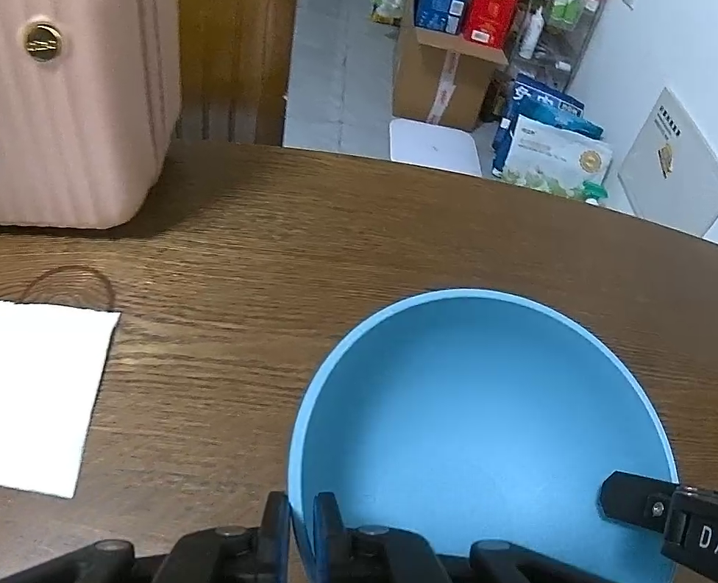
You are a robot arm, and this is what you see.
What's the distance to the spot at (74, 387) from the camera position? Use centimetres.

31.6 centimetres

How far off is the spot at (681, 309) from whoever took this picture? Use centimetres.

46.9 centimetres

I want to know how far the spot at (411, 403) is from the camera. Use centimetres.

21.7 centimetres

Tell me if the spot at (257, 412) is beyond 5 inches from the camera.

Yes

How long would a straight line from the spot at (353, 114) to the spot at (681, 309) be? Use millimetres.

1576 millimetres

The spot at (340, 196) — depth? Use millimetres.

468 millimetres

